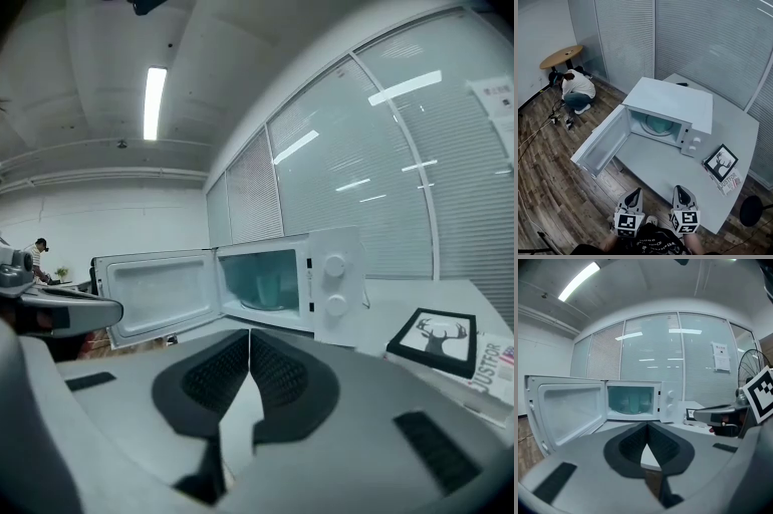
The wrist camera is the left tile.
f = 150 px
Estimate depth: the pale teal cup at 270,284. 44 cm
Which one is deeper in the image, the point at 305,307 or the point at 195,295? the point at 195,295
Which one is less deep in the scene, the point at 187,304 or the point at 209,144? the point at 187,304
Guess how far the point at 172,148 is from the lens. 238 cm
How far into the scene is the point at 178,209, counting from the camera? 292 cm
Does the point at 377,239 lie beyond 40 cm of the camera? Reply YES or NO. YES
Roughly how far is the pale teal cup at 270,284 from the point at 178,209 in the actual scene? 321 cm
